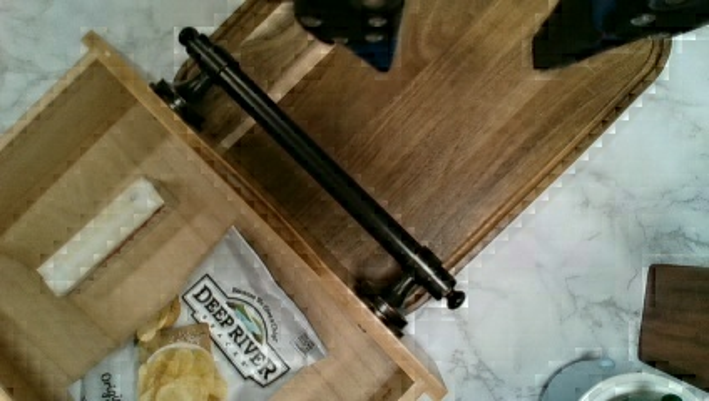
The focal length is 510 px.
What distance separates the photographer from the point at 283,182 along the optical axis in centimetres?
46.2

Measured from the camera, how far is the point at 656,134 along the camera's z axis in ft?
1.504

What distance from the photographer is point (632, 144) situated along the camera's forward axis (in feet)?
1.507

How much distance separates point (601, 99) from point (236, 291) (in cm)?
35.1

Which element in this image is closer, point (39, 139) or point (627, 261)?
point (39, 139)

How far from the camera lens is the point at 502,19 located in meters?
0.465

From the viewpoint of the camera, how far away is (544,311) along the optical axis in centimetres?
45.3

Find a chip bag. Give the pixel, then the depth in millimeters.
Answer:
(221, 329), 407 millimeters

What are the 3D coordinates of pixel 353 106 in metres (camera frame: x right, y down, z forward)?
(-0.008, -0.081, 0.465)

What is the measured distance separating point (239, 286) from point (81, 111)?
0.618 feet

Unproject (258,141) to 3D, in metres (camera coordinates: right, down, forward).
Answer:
(-0.094, -0.049, 0.465)

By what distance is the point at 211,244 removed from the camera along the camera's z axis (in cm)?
44.5

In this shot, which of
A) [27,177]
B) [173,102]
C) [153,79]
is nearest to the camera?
[173,102]

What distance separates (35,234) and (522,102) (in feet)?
1.454

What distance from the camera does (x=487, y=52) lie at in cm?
46.2

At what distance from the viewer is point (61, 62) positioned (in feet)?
1.637

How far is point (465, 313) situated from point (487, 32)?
252 mm

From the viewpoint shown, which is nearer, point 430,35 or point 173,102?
point 173,102
